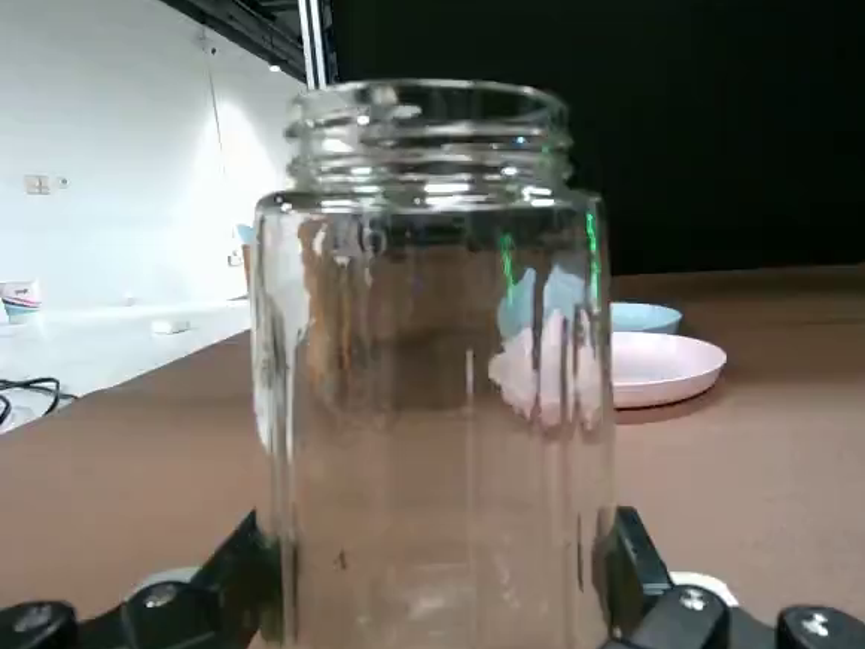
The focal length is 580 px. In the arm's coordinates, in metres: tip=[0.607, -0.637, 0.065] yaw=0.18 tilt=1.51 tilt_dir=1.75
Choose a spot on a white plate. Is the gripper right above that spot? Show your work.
White plate: pixel (643, 365)
Spot straight below the gripper: below the picture
Gap right in the picture: about 0.145 m
Gap up in the picture: about 0.353 m
Picture right, in the arm's axes = (cos(yaw), sin(yaw)) = (cos(0.18), sin(0.18)) = (0.984, 0.179)
Picture up, in the arm's axes = (-sin(yaw), cos(yaw)) = (-0.179, 0.984)
Move = gap right * picture right + gap up * picture up = 0.145 * (0.984, 0.179) + 0.353 * (-0.179, 0.984) = (0.079, 0.373) m
Goal = tip + move = (0.607, -0.637) + (0.079, 0.373) = (0.686, -0.264) m
Length of the move = sqrt(0.079^2 + 0.373^2) = 0.381 m
Lined up (within 0.02 m)? 0.381 >= 0.02, so no
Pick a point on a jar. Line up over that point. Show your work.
Jar: pixel (432, 329)
Spot straight below the gripper: below the picture
Gap right in the picture: about 0.005 m
Gap up in the picture: about -0.039 m (measured in the arm's xy plane; from this camera angle, the point appears above the landing spot)
Picture right, in the arm's axes = (cos(yaw), sin(yaw)) = (cos(0.18), sin(0.18)) = (0.984, 0.179)
Picture up, in the arm's axes = (-sin(yaw), cos(yaw)) = (-0.179, 0.984)
Move = gap right * picture right + gap up * picture up = 0.005 * (0.984, 0.179) + (-0.039) * (-0.179, 0.984) = (0.012, -0.037) m
Goal = tip + move = (0.607, -0.637) + (0.012, -0.037) = (0.619, -0.674) m
Length of the move = sqrt(0.012^2 + (-0.037)^2) = 0.039 m
Lined up before moving (within 0.02 m)? 0.039 >= 0.02, so no
